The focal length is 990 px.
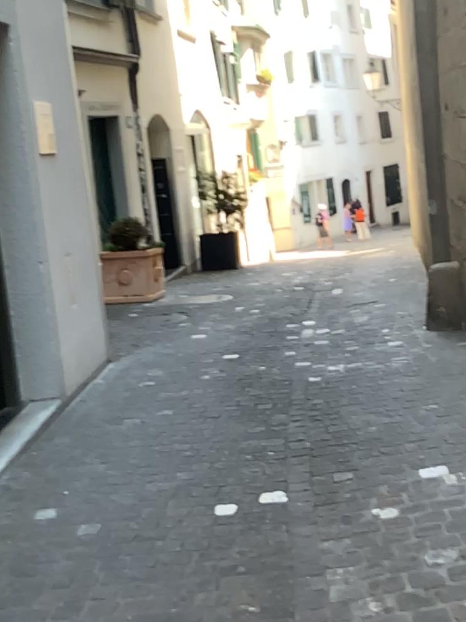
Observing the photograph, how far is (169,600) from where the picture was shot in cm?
312

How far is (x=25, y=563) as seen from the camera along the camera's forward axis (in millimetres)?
3537

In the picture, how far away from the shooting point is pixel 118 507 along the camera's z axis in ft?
13.1

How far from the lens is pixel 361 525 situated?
3.53 metres

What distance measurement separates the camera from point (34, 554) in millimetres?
3609

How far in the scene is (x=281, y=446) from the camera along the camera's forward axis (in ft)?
15.0
